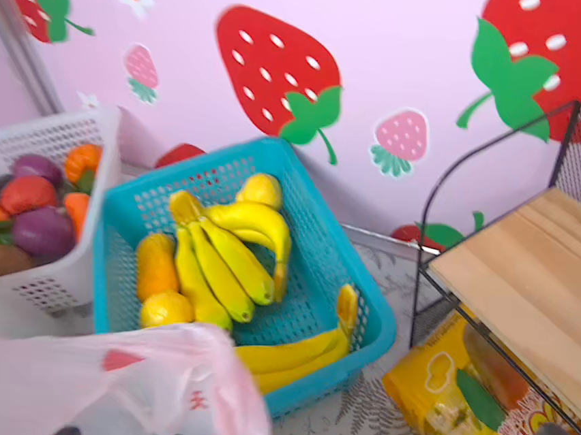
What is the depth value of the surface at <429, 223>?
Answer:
0.592 meters
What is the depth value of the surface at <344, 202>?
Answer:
0.647 meters
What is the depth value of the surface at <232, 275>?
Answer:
0.568 meters
